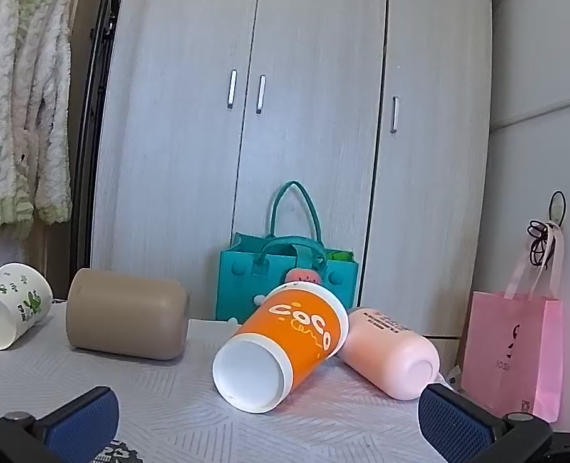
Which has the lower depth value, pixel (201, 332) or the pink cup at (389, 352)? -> pink cup at (389, 352)
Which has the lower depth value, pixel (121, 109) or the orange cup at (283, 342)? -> orange cup at (283, 342)
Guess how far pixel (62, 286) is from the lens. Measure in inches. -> 50.0
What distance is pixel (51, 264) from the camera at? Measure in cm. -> 119.8
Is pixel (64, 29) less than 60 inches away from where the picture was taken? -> yes
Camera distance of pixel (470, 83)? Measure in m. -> 1.197
